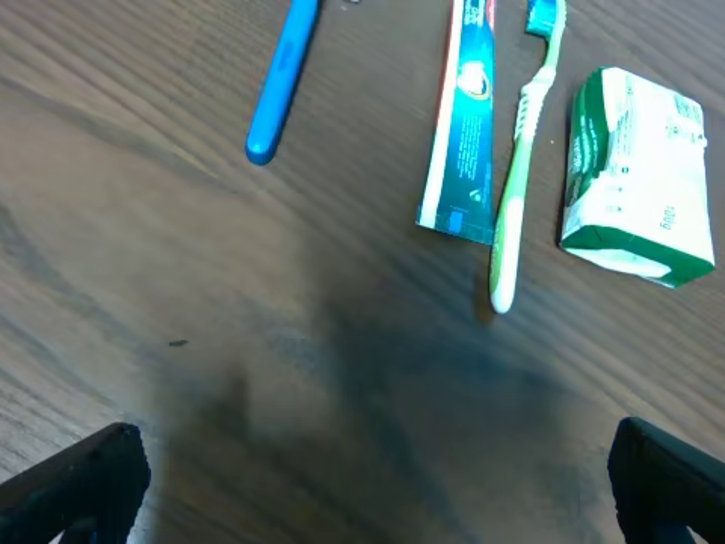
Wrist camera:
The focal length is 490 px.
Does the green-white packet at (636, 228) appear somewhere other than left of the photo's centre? yes
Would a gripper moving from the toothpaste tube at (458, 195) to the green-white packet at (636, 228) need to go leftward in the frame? no
